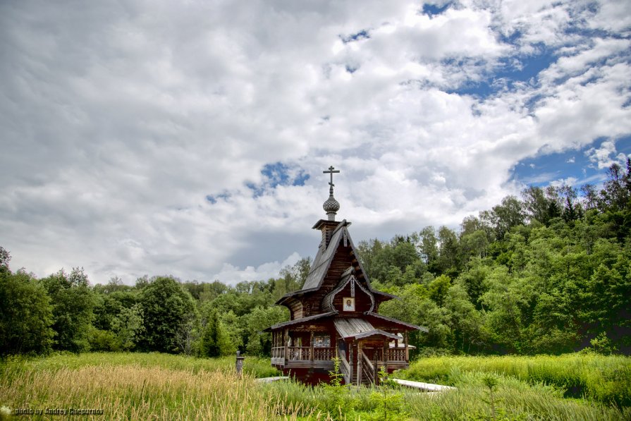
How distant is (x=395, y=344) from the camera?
833 inches

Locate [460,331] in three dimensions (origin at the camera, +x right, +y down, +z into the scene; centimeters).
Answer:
(1557, 1292, 4119)

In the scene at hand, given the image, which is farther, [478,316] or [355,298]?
[478,316]

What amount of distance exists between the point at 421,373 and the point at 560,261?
24.1 m

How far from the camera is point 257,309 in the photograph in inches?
1901

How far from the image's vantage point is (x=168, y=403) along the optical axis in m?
8.16

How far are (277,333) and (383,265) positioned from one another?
5719cm

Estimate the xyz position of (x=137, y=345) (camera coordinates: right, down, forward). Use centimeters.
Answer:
(-2396, 1816, 5181)

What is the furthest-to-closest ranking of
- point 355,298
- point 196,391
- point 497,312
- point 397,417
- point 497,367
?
point 497,312
point 355,298
point 497,367
point 196,391
point 397,417

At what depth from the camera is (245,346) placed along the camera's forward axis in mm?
51344

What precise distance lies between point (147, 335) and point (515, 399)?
51911 millimetres

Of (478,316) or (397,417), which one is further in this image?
(478,316)

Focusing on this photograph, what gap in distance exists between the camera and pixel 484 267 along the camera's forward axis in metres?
55.2

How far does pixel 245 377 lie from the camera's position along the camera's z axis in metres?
9.77

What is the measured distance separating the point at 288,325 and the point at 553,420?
14.5 metres

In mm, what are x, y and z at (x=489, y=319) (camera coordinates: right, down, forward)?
(18240, 11446, 40250)

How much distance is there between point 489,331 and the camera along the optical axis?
130 feet

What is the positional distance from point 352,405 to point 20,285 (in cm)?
3349

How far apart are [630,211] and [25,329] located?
65270 mm

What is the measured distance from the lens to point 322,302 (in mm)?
22906

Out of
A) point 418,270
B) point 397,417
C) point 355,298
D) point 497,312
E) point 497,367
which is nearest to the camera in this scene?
point 397,417

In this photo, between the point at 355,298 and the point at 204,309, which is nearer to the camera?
the point at 355,298

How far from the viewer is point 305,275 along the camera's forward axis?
6350 cm
